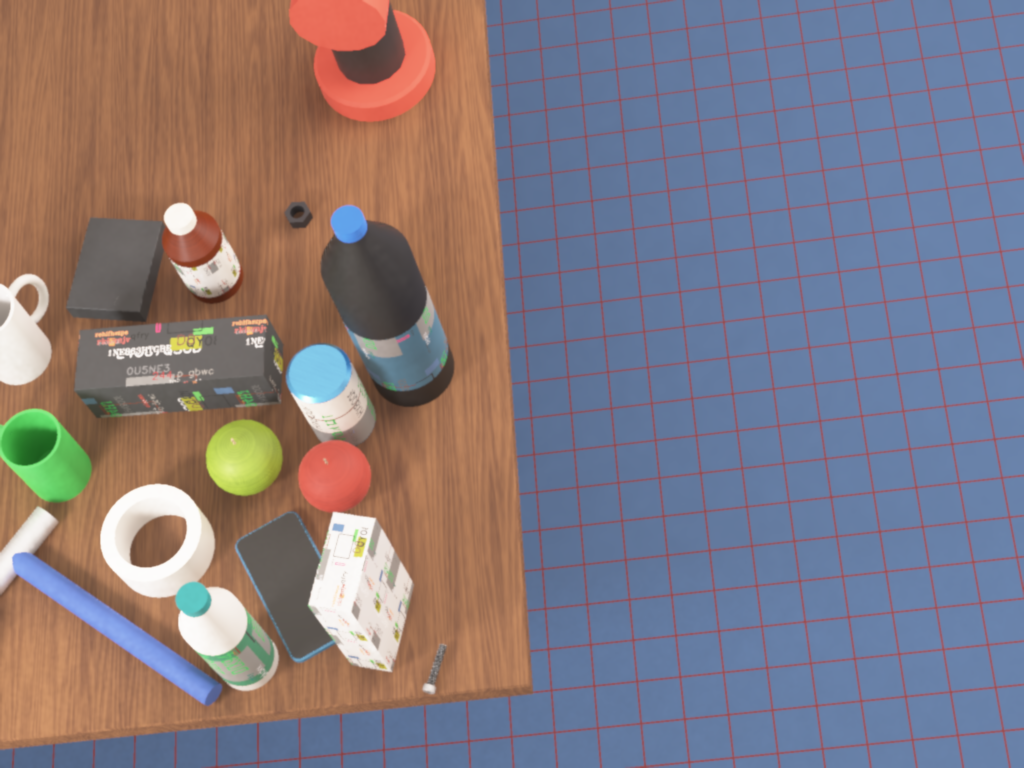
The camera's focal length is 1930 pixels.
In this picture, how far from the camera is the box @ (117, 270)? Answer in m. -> 2.10
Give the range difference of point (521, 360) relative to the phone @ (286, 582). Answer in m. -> 0.88
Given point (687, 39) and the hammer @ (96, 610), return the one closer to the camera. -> hammer @ (96, 610)
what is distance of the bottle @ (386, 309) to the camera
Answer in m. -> 1.81
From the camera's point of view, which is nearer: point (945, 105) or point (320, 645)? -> point (320, 645)
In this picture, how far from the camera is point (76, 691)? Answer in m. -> 1.92
